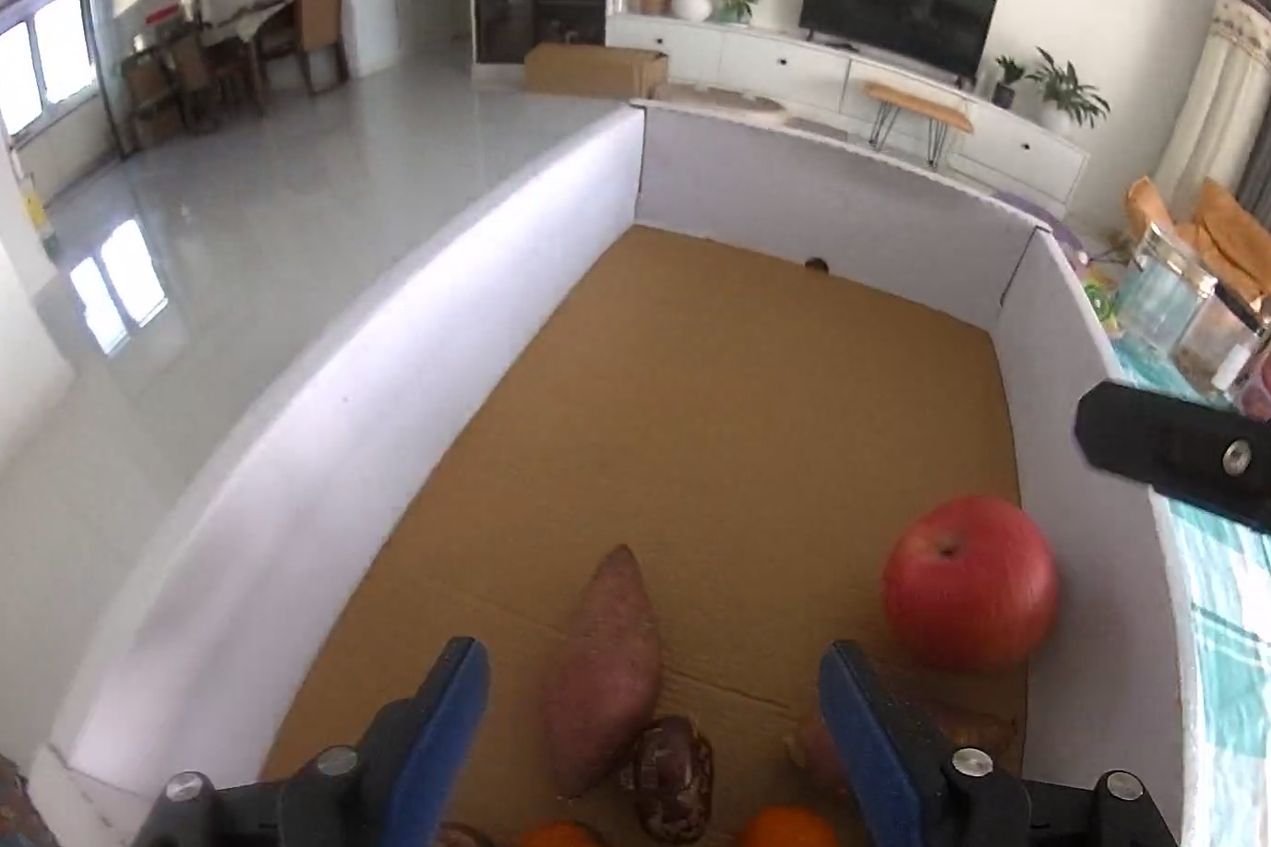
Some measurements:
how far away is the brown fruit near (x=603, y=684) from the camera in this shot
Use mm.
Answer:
166 millimeters
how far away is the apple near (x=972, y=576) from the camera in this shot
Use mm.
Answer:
167 millimeters
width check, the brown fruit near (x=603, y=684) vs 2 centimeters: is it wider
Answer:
yes
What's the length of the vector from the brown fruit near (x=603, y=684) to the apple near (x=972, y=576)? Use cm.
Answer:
12.5 centimeters
